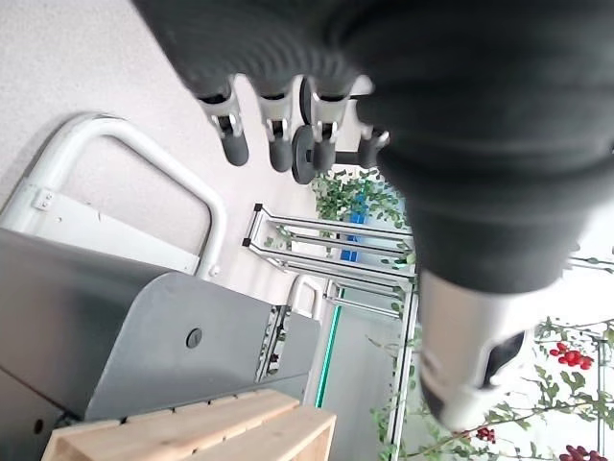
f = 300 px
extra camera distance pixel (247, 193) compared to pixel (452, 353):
0.936 m
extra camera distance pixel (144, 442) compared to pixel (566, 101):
0.173 m
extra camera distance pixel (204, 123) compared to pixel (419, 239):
0.731 m
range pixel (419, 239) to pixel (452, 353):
0.033 m
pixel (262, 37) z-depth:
0.073 m
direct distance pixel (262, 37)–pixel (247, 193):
0.978 m
